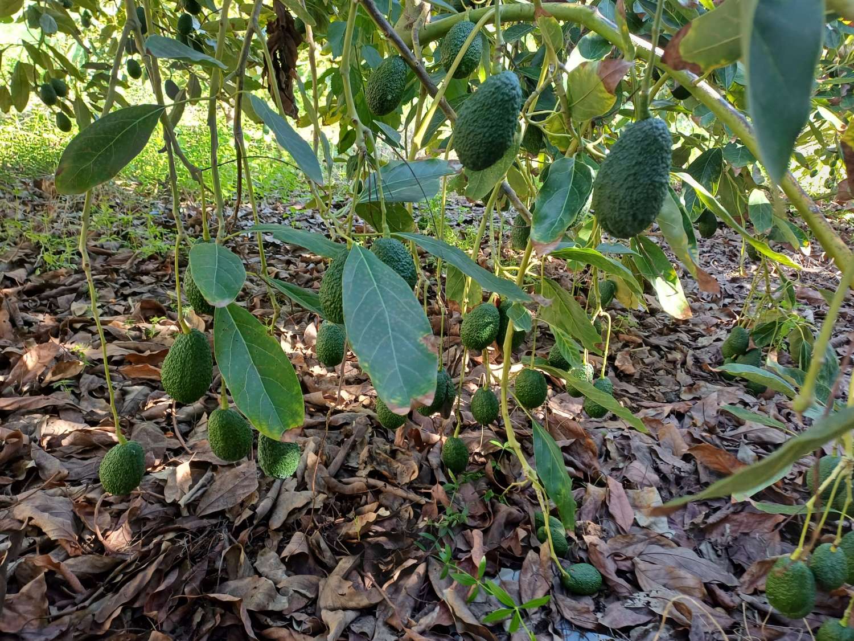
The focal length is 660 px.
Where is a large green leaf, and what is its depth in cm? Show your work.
Position in the image: (389, 331)
Edges: (354, 244), (418, 401)
Size in pixels = √((418 - 354)² + (401 - 244)²) = 170 px
Actual size ≈ 14.5 cm
Depth = focal length × actual size / size in pixels = 660 × 14.5 / 170 = 56.3 cm
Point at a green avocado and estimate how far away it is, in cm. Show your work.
Position in the image: (633, 179)
Edges: (613, 235), (656, 118)
Size in pixels = √((656 - 613)² + (235 - 118)²) = 125 px
Actual size ≈ 10.4 cm
Depth = focal length × actual size / size in pixels = 660 × 10.4 / 125 = 54.9 cm
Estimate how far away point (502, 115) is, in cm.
60.9
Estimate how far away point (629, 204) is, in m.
0.55
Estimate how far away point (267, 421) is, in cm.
69.7
